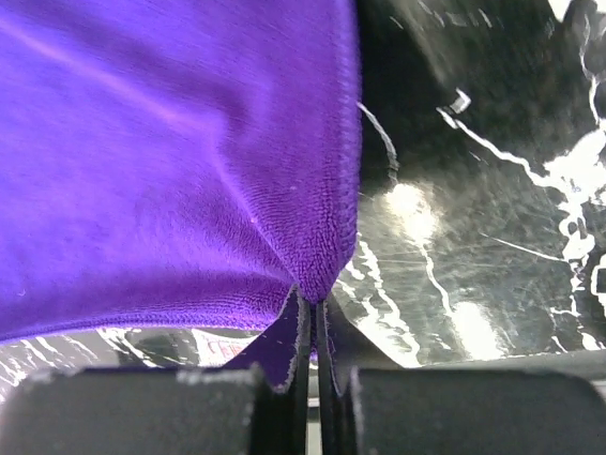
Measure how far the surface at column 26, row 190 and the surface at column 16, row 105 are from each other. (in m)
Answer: About 0.045 m.
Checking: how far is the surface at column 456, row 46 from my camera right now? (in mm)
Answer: The depth is 133 mm.
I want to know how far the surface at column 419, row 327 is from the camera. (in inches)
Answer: It's about 8.0 in away.
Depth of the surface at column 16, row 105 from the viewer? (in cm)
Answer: Roughly 20.9 cm from the viewpoint.
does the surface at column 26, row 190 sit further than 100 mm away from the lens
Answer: Yes.
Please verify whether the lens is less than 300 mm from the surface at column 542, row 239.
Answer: Yes.
